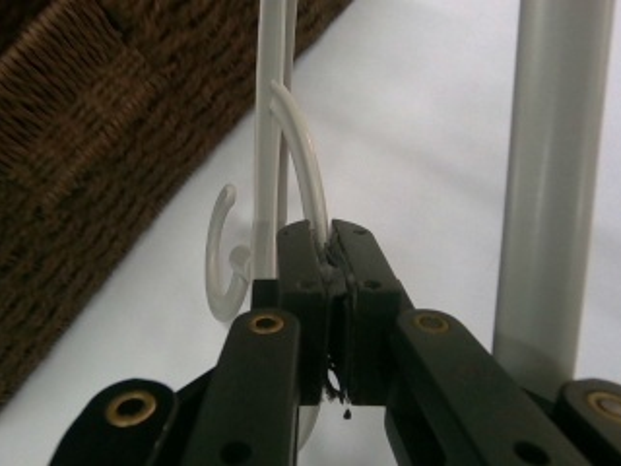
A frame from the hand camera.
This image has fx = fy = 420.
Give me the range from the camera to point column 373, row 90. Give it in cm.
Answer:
Somewhere near 23.9 centimeters.
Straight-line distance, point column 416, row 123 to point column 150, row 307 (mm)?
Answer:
177 millimeters
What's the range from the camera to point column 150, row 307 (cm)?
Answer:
Approximately 23.4 centimeters.
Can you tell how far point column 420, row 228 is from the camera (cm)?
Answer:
About 20.4 centimeters.
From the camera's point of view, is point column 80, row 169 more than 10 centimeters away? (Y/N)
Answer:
Y
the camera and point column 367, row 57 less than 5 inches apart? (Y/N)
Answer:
N
